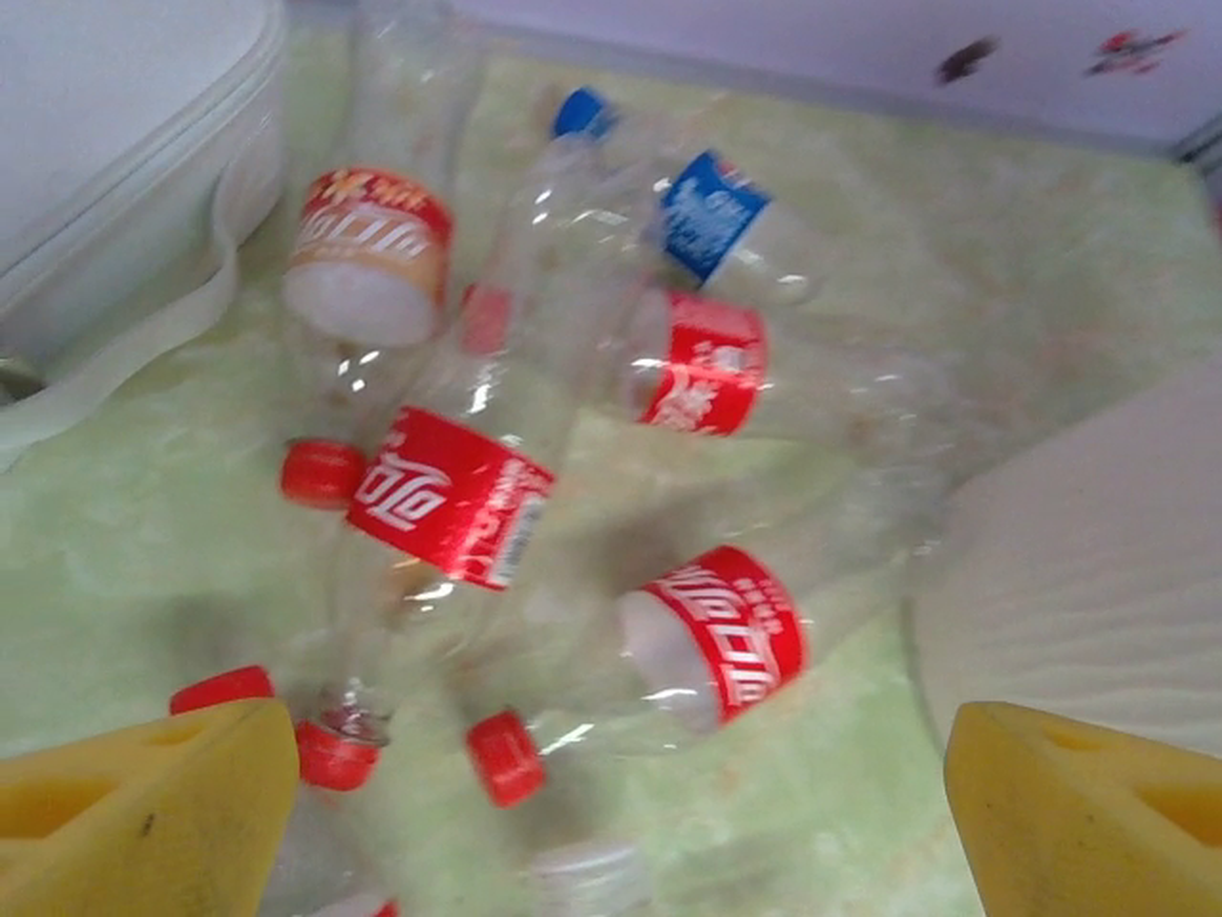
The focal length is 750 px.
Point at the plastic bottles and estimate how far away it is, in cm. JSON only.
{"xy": [455, 501], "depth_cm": 24.5}
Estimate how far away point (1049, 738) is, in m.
0.080
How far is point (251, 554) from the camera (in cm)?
28.6
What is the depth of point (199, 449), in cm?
29.2
